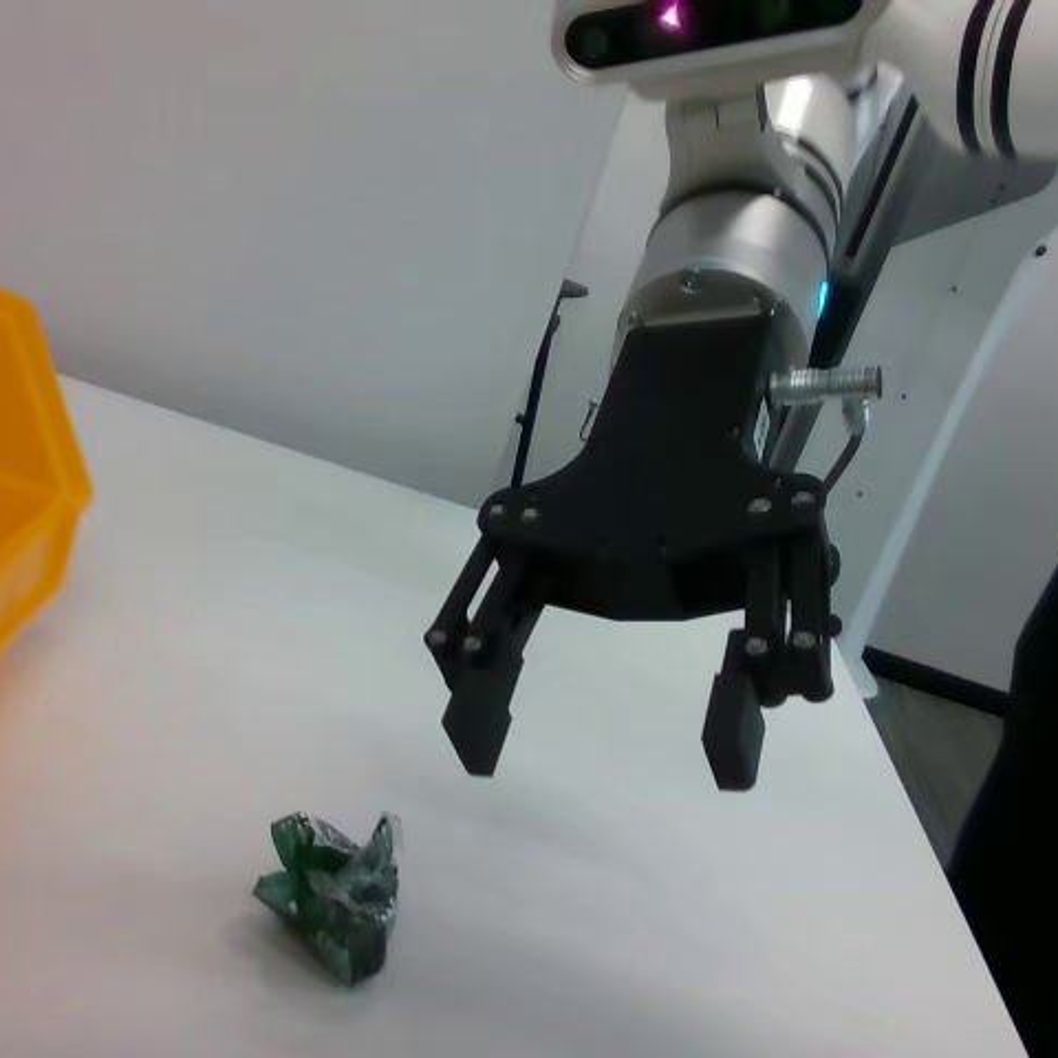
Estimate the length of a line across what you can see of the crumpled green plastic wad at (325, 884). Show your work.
Actual span: about 4.1 cm
Endpoints: (324, 968), (327, 822)
Apparent span = sqrt((327 - 324)^2 + (968 - 822)^2) = 146 px
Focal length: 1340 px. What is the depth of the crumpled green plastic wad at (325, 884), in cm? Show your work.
Distance = focal length * actual span / apparent span = 1340 * 4.1 / 146 = 37.6 cm
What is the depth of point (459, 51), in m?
0.740
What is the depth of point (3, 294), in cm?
45.7
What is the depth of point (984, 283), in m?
1.863
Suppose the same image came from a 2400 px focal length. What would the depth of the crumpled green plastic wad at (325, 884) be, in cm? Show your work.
Distance = focal length * actual span / apparent span = 2400 * 4.1 / 146 = 67.4 cm
